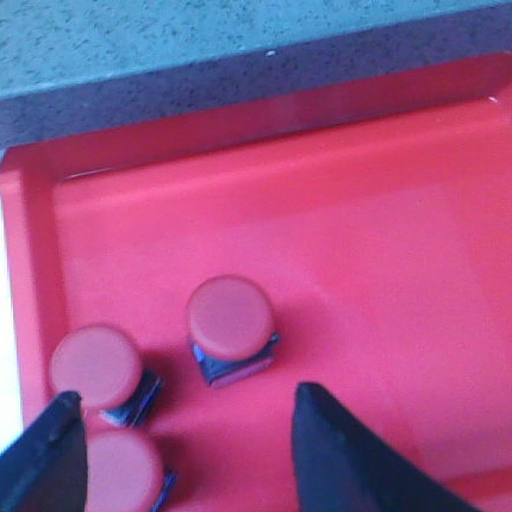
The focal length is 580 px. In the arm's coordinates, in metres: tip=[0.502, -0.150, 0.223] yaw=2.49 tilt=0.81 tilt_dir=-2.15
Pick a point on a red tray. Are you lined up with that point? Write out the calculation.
Red tray: pixel (379, 214)
Going straight down, the gripper lands at: (233, 507)
Error right in the picture ≈ 0.094 m
Error up in the picture ≈ 0.156 m
Picture right, in the arm's axes = (cos(yaw), sin(yaw)) = (cos(2.49), sin(2.49)) = (-0.795, 0.606)
Picture up, in the arm's axes = (-sin(yaw), cos(yaw)) = (-0.606, -0.795)
Move = error right · picture right + error up · picture up = 0.094 · (-0.795, 0.606) + 0.156 · (-0.606, -0.795) = (-0.169, -0.067) m
Target = tip + move = (0.502, -0.150) + (-0.169, -0.067) = (0.333, -0.217) m
Distance to move = √((-0.169)² + (-0.067)²) = 0.182 m
Lined up (within 0.02 m)? 0.182 ≥ 0.02, so no
